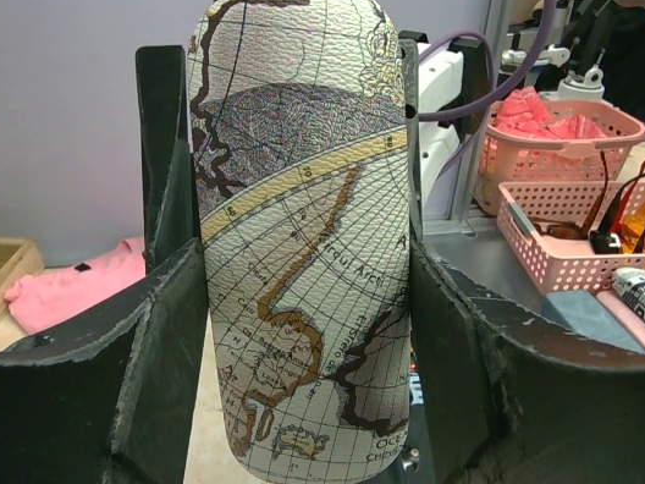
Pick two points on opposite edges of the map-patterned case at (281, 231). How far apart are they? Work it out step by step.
Actual span: about 5.6 cm
Opposite edges: (202, 235), (407, 227)
Span in the image = sqrt((407 - 202)^2 + (235 - 227)^2) = 205 px
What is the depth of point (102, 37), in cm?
67.1
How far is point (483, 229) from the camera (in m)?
0.867
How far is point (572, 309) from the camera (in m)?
0.670
